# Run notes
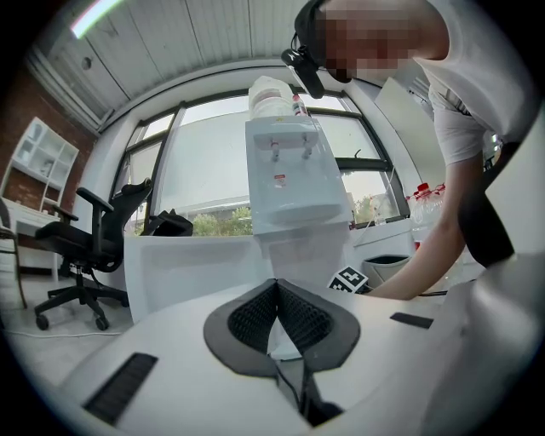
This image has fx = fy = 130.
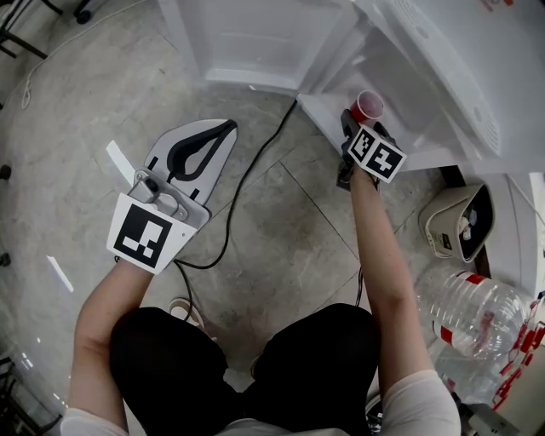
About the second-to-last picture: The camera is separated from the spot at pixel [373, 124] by 118.7cm.
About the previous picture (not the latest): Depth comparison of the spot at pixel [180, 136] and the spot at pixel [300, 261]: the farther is the spot at pixel [180, 136].
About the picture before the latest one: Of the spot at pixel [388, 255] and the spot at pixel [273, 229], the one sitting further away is the spot at pixel [388, 255].
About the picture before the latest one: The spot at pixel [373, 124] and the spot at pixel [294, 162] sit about 179.0cm from each other.
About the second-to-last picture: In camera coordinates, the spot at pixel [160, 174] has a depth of 106.7cm.
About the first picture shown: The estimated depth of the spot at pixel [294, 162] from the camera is 41.0cm.
